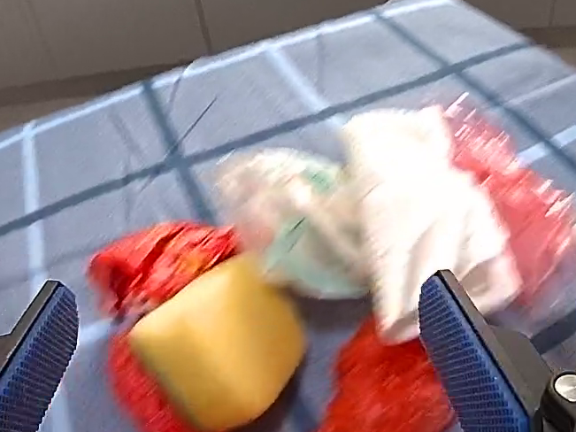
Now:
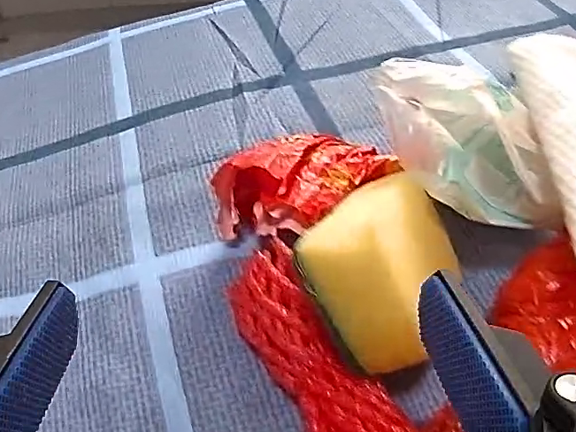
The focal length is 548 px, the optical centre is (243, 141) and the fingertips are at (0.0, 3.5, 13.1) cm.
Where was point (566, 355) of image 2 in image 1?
[387, 414]
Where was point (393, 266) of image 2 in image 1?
[208, 346]
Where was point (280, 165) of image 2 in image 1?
[137, 255]
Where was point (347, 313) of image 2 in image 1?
[177, 385]
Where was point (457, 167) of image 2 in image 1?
[279, 250]
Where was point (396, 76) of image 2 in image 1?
[235, 168]
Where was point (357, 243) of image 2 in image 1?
[173, 329]
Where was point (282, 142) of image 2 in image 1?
[144, 234]
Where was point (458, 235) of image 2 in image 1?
[305, 303]
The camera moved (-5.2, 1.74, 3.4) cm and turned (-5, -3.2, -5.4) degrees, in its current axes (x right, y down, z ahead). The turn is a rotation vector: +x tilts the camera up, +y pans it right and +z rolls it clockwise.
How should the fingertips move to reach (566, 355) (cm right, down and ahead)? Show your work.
Same point in image 1: (387, 414)
Lens distortion: too large to triangulate
Estimated depth ≈ 14.5 cm
Right of the camera ≈ 10.5 cm
Down from the camera ≈ 7.0 cm
Offset = (right, down, depth) - fingertips = (10.5, 7.0, 14.5) - (0.0, 3.5, 13.1) = (10.5, 3.5, 1.4) cm
Between the fingers? no
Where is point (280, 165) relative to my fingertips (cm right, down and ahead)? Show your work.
Same point in image 1: (137, 255)
Lens distortion: small
Corrected for the turn = (137, 255) rotated by (5, 3.2, 5.4) degrees = (162, 196)
Disparity in x = 162 - 280 = -118 px
Pixels from centre = 162 - 243 = -81 px
Depth = (focal length * move right - pixels from centre * move ahead) / disparity = (548 * (-5.2) - (-81) * 3.4) / (-118) = (-2849.6 - (-275.4)) / (-118) = -2574.2 / (-118) = 21.8 cm
Right of the camera = (x - centre x) * depth / focal length = (280 - 243) * 21.8 / 548 = 1.5 cm
Down from the camera = (y - centre y) * depth / focal length = (165 - 141) * 21.8 / 548 = 1.0 cm
Offset = (right, down, depth) - fingertips = (1.5, 1.0, 21.8) - (0.0, 3.5, 13.1) = (1.5, -2.5, 8.7) cm
Between the fingers? no
